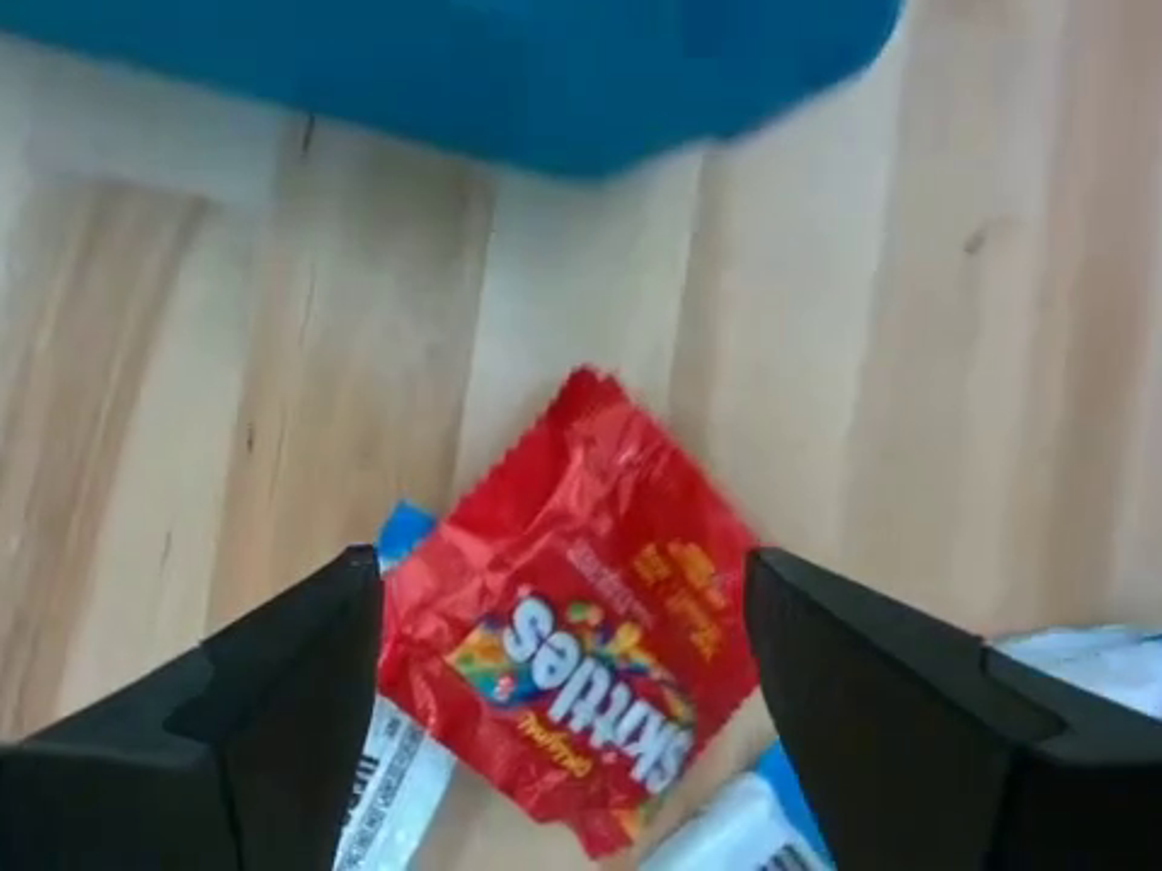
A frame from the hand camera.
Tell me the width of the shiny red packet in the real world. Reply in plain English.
Width-wise, the shiny red packet comes in at 72 millimeters.
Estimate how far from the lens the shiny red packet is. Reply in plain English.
The z-distance from the camera to the shiny red packet is 145 millimeters.
